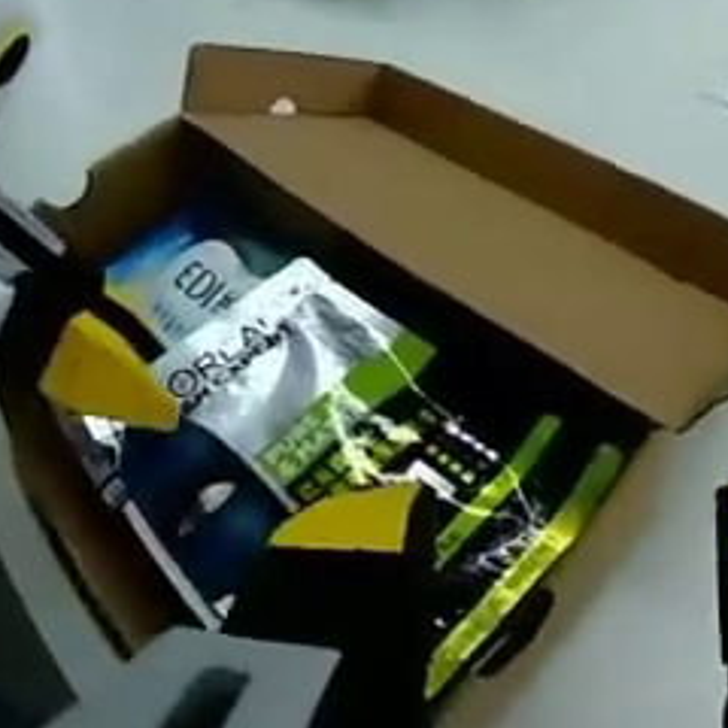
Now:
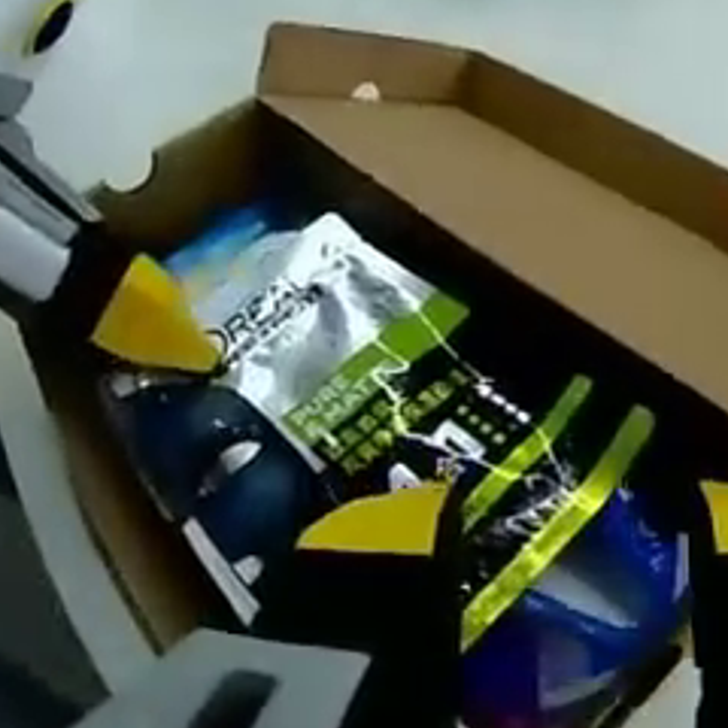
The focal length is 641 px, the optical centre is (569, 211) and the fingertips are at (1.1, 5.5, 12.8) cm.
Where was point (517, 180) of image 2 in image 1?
[420, 185]
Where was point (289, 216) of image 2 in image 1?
[213, 226]
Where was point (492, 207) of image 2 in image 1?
[400, 213]
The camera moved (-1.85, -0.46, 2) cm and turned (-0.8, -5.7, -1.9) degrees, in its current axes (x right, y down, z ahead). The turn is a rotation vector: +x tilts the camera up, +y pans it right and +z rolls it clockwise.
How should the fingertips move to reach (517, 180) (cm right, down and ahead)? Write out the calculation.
In image 1: (420, 185)
Lens distortion: too large to triangulate
Depth ≈ 31.7 cm
Right of the camera = (x − centre x) × depth ÷ focal length = (517 − 569) × 31.7 ÷ 641 = -2.6 cm
Down from the camera = (y − centre y) × depth ÷ focal length = (180 − 211) × 31.7 ÷ 641 = -1.5 cm
From the fingertips = (right, down, depth) − fingertips = (-2.6, -1.5, 31.7) − (1.1, 5.5, 12.8) = (-3.7, -7.0, 18.9) cm
If I closed now, would that point be between the fingertips? no
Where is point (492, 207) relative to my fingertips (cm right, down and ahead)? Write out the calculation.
In image 1: (400, 213)
Lens distortion: too large to triangulate
Depth ≈ 26.4 cm
Right of the camera = (x − centre x) × depth ÷ focal length = (492 − 569) × 26.4 ÷ 641 = -3.2 cm
Down from the camera = (y − centre y) × depth ÷ focal length = (207 − 211) × 26.4 ÷ 641 = -0.2 cm
From the fingertips = (right, down, depth) − fingertips = (-3.2, -0.2, 26.4) − (1.1, 5.5, 12.8) = (-4.3, -5.7, 13.6) cm
If I closed now, would that point be between the fingertips? no
